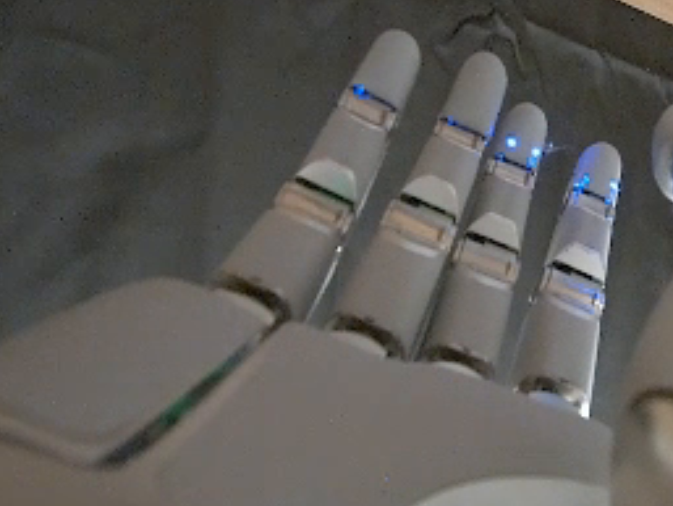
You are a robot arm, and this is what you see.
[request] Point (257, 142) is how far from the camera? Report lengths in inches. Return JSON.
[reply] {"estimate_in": 16.1}
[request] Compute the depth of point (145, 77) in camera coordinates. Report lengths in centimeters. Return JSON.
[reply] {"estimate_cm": 38.7}
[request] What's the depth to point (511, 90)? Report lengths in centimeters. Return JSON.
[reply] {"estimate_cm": 45.9}
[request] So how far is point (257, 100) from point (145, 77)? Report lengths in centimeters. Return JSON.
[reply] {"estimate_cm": 6.3}
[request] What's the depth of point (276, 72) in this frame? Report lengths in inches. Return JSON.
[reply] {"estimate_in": 16.0}
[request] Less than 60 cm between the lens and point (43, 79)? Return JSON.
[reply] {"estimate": true}
